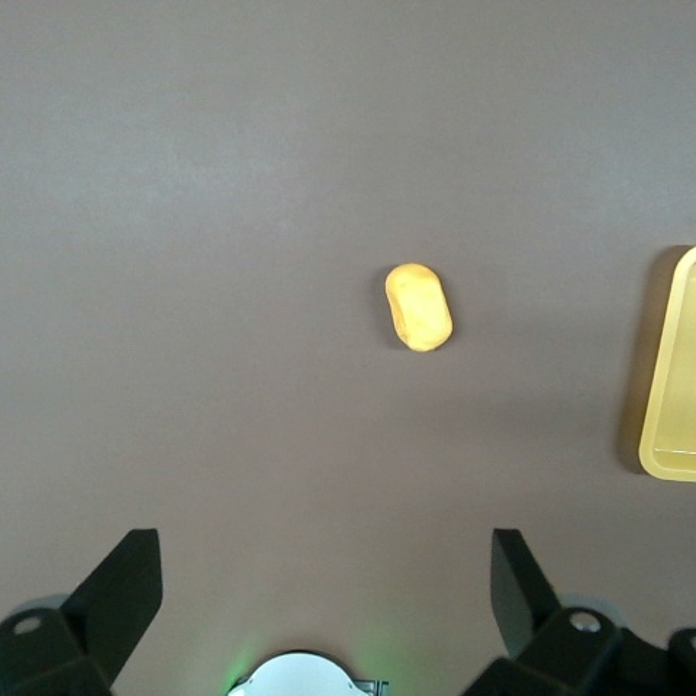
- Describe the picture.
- A small yellow, potato-like object lies on a plain grey surface, with part of a yellow tray at the right and black gripper fingers at the bottom.
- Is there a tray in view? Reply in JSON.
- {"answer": "yes"}
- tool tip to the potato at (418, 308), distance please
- 40.8cm
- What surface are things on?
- They are on a plain, smooth grey surface.
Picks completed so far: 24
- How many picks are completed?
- 24 picks
